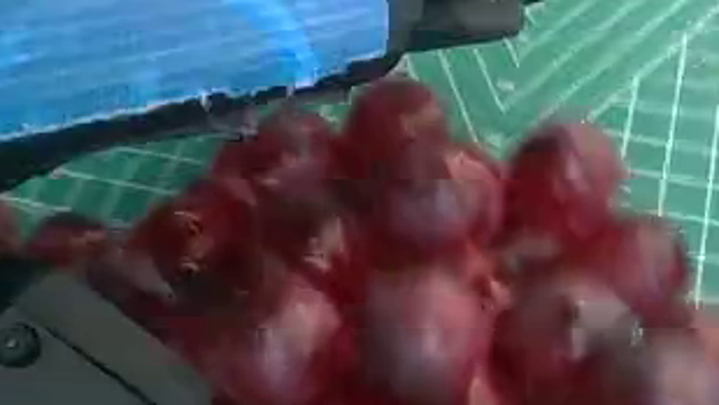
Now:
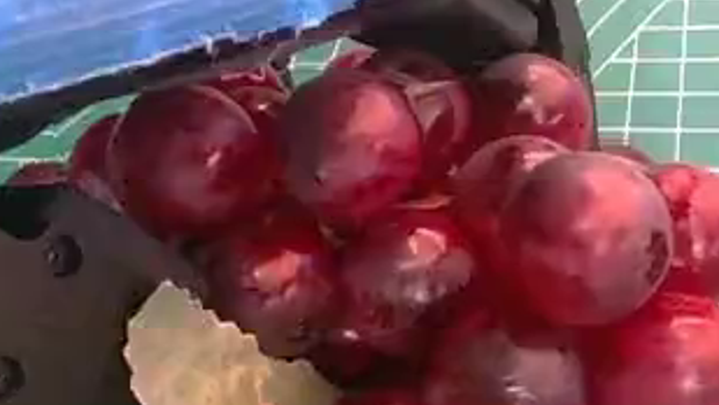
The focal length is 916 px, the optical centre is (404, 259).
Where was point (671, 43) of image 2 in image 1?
[665, 94]
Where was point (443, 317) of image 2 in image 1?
moved
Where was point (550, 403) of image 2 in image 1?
moved
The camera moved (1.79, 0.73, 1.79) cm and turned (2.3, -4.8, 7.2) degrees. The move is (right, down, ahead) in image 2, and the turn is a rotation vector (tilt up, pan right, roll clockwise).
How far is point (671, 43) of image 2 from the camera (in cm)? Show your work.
Same point in image 1: (665, 94)
Lens distortion: small
With the camera's turn undone = (665, 94) rotated by (-2.3, 4.8, -7.2) degrees = (727, 91)
Shift in x = 727 − 671 = 56 px
Pixels from centre = 727 − 404 = 323 px
Depth = (focal length × move right − pixels from centre × move ahead) ÷ shift = (916 × 1.79 − 323 × 1.79) ÷ 56 = (1639.64 − 578.17) ÷ 56 = 1061.47 ÷ 56 = 19.0 cm
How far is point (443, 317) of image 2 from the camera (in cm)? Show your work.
Same point in image 1: it moved, so can't triangulate
Depth by eye ≈ 10.8 cm
